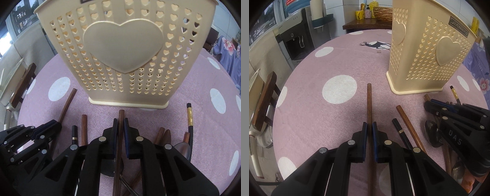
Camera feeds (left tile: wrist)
Of the cream utensil holder near (124,54) and the spot at pixel (126,110), nearest the camera position is the cream utensil holder near (124,54).
Of the spot at pixel (145,104) and the spot at pixel (71,62), nearest the camera position is the spot at pixel (71,62).
Of the spot at pixel (83,136) and the spot at pixel (122,76), nearest the camera position is the spot at pixel (122,76).
From the look of it, the spot at pixel (155,140) is 107 mm from the camera.
The segment joining the spot at pixel (145,104) and the cream utensil holder near (124,54) has a length of 85 mm.
